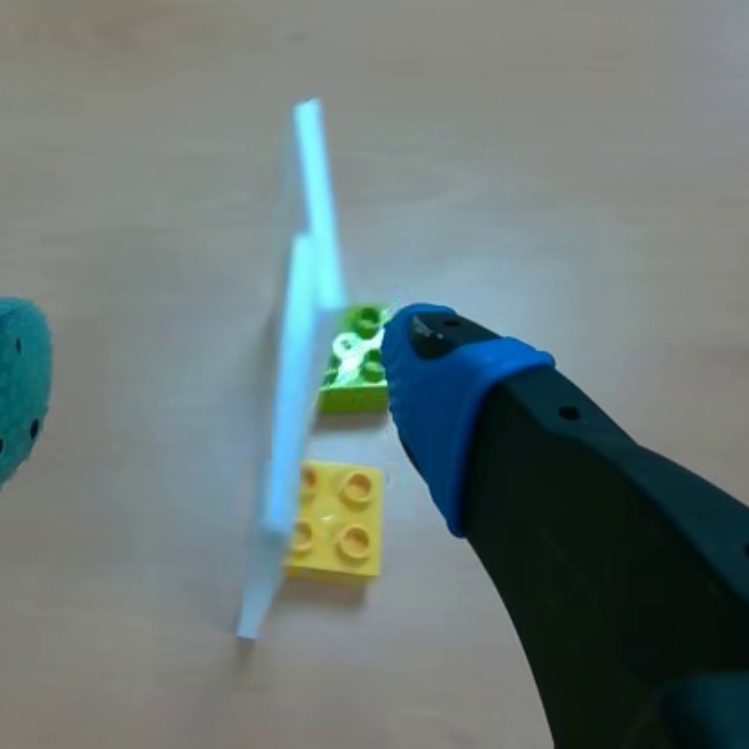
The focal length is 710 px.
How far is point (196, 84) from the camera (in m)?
0.332
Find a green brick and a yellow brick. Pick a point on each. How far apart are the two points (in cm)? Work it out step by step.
Green brick: pixel (355, 369), depth ≈ 23.8 cm
Yellow brick: pixel (333, 540), depth ≈ 20.6 cm
Offset across the image ≈ 4.8 cm
Depth offset = 23.8 − 20.6 = 3.2 cm
Total distance = √(offset across the image² + depth offset²) = √(4.8² + 3.2²) = 5.8 cm
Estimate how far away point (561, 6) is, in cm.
37.2
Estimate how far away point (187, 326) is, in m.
0.265
